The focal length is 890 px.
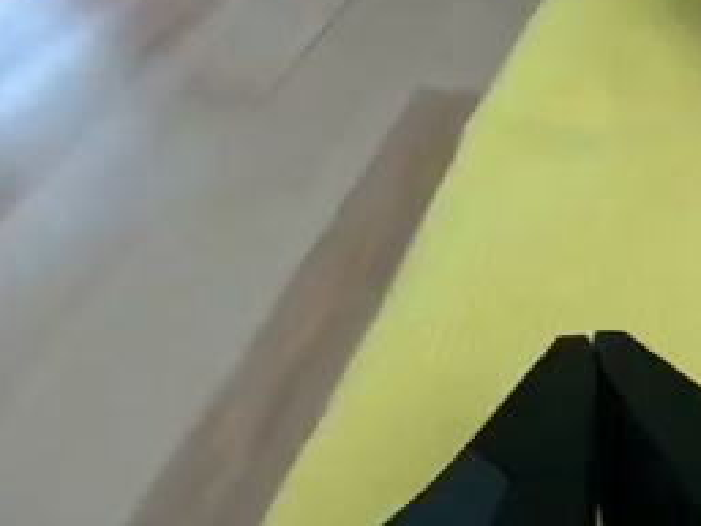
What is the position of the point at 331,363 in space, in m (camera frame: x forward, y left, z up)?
(0.179, 0.003, -0.020)

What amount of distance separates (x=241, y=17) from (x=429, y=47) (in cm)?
7.0

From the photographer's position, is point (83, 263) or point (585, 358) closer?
point (585, 358)

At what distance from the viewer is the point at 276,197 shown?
8.64 inches

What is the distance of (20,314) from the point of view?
21.4 cm

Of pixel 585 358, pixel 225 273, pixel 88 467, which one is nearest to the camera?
pixel 585 358

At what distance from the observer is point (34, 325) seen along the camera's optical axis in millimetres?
209

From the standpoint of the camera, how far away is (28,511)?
174mm

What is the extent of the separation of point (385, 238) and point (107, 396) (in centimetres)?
6.5

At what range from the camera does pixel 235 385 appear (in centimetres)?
18.2

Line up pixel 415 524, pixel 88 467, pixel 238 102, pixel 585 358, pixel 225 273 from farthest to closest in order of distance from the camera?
pixel 238 102, pixel 225 273, pixel 88 467, pixel 585 358, pixel 415 524

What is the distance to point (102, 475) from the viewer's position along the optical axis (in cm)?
17.5

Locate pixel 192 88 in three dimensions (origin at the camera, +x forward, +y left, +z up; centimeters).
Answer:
(26.5, 4.4, 5.1)

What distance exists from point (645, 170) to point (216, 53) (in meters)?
0.149

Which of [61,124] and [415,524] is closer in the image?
[415,524]

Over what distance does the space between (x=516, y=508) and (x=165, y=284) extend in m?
0.154

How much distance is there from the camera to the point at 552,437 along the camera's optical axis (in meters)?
0.074

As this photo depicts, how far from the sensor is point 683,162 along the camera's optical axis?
0.564ft

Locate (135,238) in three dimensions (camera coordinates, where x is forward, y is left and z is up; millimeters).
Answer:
(222, 50, 6)

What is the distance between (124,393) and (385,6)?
5.69 inches

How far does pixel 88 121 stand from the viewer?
264 millimetres

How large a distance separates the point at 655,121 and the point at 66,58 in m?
0.193
